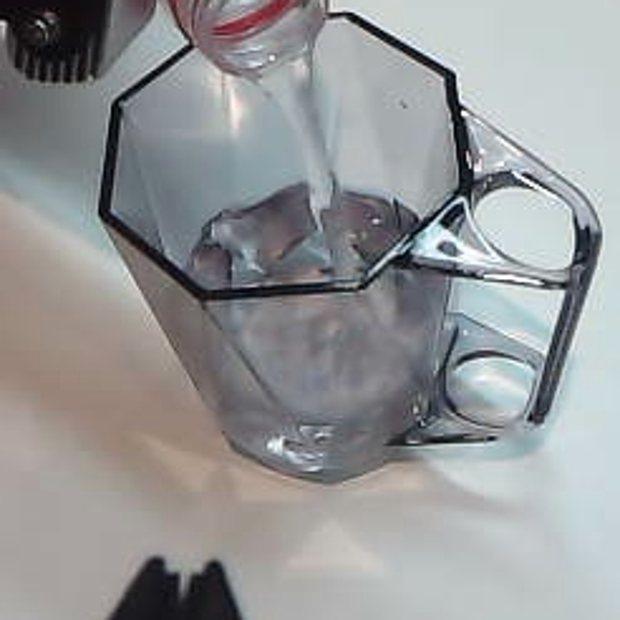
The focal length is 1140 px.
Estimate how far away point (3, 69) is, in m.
0.412
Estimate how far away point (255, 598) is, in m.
0.285
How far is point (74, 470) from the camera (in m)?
0.312
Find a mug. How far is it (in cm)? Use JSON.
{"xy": [359, 331], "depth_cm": 24.3}
